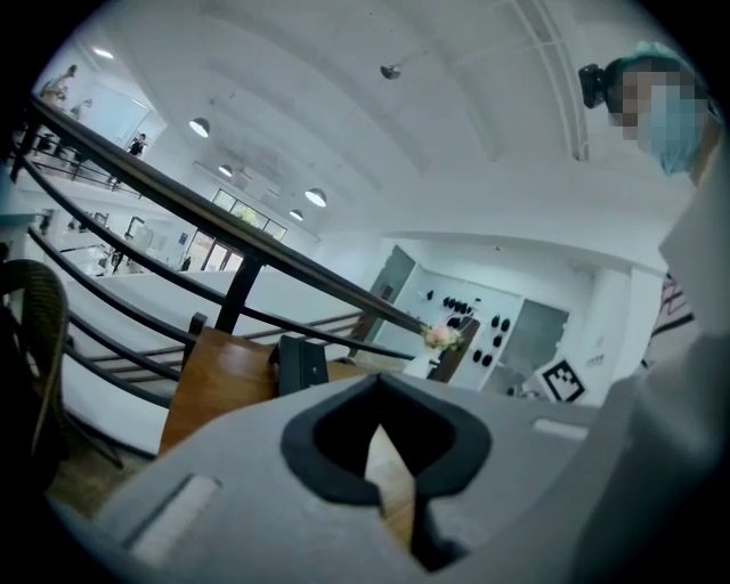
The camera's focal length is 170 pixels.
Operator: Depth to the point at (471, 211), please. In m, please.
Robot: 2.266 m, roughly.
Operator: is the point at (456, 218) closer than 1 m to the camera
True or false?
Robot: false
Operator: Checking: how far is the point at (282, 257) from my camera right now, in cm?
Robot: About 61.3 cm.
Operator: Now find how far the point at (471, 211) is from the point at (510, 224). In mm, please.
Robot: That's roughly 685 mm.
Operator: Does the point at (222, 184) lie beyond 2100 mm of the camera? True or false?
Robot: true
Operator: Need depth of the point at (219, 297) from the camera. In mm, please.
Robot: Maybe 528 mm.
